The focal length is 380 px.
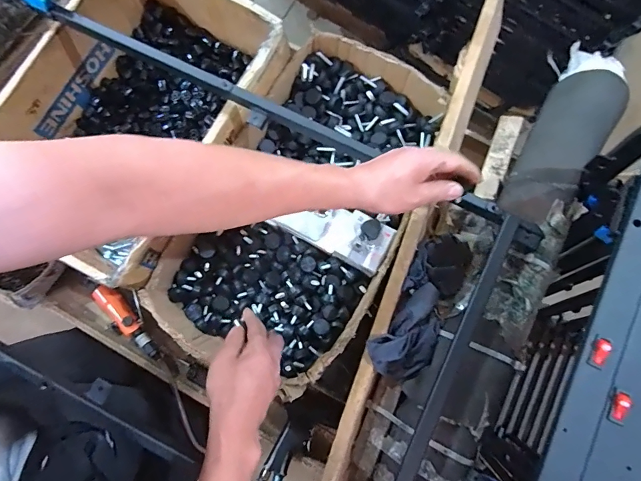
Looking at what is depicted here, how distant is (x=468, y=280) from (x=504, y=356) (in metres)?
0.12

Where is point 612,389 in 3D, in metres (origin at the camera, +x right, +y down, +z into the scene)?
(0.262, 0.134, 0.346)

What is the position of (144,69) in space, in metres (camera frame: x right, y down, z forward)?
(-0.363, -0.352, 0.792)

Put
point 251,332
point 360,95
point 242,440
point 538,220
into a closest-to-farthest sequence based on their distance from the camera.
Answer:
point 242,440, point 251,332, point 538,220, point 360,95

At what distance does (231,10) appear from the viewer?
70.2cm

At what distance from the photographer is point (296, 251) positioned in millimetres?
698

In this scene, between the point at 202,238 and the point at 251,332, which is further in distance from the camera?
the point at 202,238

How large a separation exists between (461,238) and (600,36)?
0.82 meters

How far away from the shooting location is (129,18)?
2.469 feet

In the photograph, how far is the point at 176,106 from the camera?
0.80 meters

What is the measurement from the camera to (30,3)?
1.979 feet

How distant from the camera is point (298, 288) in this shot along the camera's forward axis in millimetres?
678

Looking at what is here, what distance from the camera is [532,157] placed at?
65.4 centimetres

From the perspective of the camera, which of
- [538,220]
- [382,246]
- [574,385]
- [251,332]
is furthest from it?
[382,246]

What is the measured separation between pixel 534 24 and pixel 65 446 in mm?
1360

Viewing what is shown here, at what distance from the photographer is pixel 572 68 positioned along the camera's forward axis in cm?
67.8

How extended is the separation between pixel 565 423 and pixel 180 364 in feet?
2.14

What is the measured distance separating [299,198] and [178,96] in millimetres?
541

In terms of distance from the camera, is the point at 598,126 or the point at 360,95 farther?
the point at 360,95

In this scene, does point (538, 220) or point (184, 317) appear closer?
point (538, 220)

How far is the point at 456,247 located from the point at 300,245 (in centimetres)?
26.5

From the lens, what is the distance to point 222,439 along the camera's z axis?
1.355 ft

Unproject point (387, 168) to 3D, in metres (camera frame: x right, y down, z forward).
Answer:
(0.077, -0.083, 0.444)
